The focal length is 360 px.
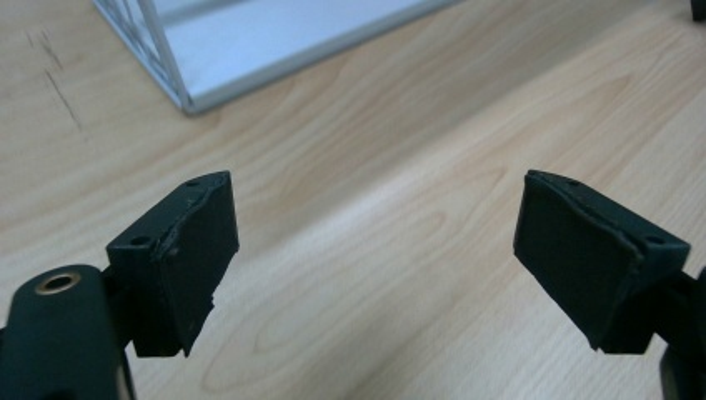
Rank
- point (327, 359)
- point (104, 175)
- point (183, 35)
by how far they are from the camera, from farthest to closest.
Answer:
point (183, 35) → point (104, 175) → point (327, 359)

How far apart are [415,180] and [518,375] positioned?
10.1 centimetres

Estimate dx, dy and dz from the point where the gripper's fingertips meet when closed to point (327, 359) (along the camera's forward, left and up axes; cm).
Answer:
(3.9, 1.5, -6.9)

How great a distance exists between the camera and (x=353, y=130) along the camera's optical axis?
21.2 centimetres

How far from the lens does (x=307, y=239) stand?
0.574ft

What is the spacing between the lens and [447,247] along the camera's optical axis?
17.5 cm

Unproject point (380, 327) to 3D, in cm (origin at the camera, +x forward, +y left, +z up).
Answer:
(15.3, -1.2, -5.4)

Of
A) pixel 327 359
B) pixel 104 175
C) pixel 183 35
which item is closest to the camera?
pixel 327 359

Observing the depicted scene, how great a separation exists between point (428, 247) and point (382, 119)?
0.086 meters

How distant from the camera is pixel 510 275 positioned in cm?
16.7

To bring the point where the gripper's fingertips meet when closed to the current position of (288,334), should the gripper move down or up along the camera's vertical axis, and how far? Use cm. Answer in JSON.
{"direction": "down", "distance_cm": 6.1}

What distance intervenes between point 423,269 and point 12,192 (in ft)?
0.680

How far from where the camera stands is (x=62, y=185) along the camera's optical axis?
0.184m

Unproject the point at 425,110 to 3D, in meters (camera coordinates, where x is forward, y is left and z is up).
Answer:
(0.225, -0.045, 0.056)

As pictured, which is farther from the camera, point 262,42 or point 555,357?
point 262,42

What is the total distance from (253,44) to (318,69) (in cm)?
4.6

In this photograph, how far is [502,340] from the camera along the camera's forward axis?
15.1cm

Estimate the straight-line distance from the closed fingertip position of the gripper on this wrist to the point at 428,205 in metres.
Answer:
0.087

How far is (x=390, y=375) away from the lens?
144 millimetres

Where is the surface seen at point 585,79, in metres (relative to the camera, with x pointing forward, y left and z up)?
(0.255, -0.165, 0.086)

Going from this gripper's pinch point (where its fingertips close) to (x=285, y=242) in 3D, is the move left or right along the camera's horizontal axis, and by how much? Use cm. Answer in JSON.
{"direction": "left", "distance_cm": 3.7}

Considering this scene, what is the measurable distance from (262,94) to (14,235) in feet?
0.471

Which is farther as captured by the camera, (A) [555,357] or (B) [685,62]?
(B) [685,62]

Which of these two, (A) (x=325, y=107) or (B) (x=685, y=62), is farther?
(B) (x=685, y=62)

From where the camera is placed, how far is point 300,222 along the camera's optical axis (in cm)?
18.0

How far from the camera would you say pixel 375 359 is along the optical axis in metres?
0.148

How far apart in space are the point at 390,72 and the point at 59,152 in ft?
0.660
